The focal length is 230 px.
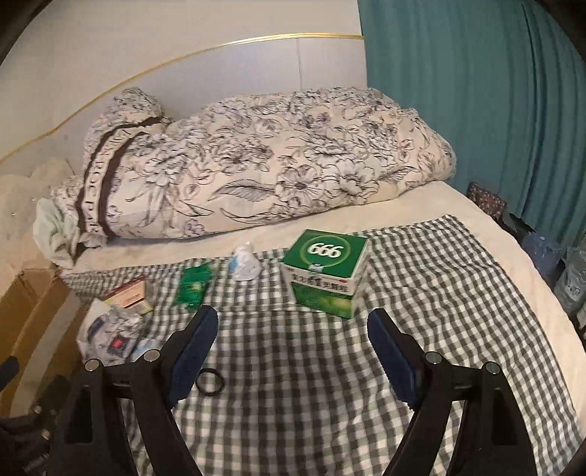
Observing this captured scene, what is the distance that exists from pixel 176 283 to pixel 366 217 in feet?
1.292

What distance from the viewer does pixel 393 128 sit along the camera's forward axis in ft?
1.744

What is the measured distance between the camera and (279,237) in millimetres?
451

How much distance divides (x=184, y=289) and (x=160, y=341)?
3.63 inches

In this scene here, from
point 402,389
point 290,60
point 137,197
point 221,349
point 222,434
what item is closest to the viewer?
point 402,389

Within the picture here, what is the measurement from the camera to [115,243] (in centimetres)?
52.7

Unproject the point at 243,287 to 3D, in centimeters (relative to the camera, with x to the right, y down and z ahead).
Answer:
(-7.9, 7.8, 35.3)

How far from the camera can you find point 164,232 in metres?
0.442

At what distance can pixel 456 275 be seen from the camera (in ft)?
0.945

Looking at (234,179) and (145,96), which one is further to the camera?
(145,96)

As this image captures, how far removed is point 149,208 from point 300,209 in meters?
0.316

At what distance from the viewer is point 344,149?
1.604 feet

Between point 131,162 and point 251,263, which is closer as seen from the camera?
point 251,263

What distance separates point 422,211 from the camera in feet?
1.491

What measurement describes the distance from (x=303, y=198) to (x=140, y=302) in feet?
1.171

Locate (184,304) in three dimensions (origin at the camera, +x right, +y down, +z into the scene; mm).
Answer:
(-170, 103, 322)

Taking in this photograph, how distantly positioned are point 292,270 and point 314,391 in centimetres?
14.2

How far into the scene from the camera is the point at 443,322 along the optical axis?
239mm

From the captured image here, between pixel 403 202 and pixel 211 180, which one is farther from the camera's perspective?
pixel 403 202

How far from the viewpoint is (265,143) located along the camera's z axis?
48.5 cm

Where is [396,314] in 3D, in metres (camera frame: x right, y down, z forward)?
(0.137, 0.100, 0.270)

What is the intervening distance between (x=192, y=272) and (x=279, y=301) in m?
0.153

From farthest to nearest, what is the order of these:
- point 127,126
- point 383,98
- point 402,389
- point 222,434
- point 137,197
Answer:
point 383,98
point 127,126
point 137,197
point 222,434
point 402,389
